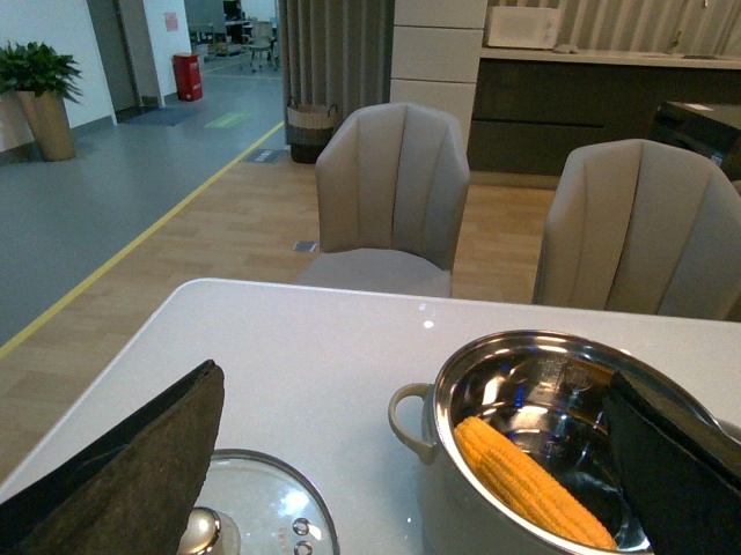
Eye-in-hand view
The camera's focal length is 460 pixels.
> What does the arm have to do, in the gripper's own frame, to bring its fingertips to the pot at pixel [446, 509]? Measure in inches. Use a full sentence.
Move the gripper 2.1 inches to the right, 10.6 inches down and 5.9 inches forward.
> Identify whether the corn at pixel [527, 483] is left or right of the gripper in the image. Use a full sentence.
Compared with the jaws, the corn at pixel [527, 483] is off to the right.
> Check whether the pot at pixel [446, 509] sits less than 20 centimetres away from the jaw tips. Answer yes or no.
no
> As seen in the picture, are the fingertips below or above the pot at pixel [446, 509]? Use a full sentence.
The fingertips appear above the pot at pixel [446, 509] in the picture.
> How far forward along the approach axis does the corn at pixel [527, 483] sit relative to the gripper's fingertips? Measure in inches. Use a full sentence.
In the pointing direction, the distance still to close between the jaws and the corn at pixel [527, 483] is 5.7 inches.
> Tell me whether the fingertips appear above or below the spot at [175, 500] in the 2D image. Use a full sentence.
In the 2D image, the fingertips are above the spot at [175, 500].
